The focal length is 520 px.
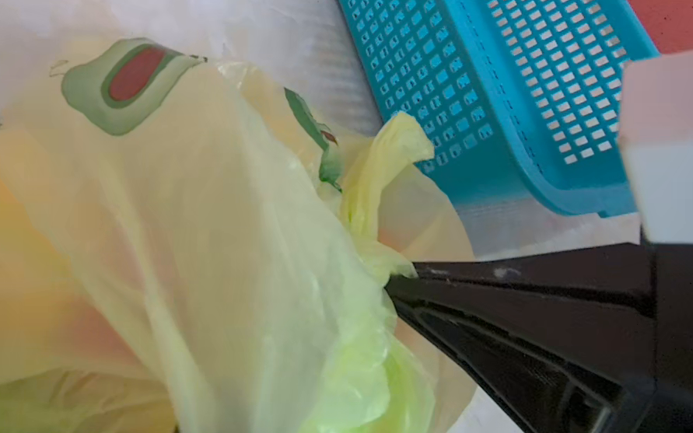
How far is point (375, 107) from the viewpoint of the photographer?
1.357ft

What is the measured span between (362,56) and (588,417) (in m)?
0.295

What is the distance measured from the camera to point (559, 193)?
12.36 inches

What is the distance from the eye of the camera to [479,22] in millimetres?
551

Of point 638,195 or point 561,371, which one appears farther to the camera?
point 561,371

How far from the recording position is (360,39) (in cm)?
40.6

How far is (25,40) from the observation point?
24.4cm

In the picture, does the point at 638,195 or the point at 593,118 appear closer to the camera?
the point at 638,195

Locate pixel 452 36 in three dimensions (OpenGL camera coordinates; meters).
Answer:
(0.061, 0.103, -0.327)

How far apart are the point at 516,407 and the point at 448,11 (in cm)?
21.6

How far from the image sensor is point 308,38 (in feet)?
1.285

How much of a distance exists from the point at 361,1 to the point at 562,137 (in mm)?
232

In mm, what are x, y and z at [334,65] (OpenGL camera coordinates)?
(-10, 109, -401)

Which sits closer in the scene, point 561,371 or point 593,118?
point 561,371

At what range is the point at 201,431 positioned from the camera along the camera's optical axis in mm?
84

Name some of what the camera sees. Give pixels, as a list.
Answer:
- bag [42, 261]

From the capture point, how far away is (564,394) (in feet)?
0.566

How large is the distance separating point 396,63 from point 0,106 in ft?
0.854
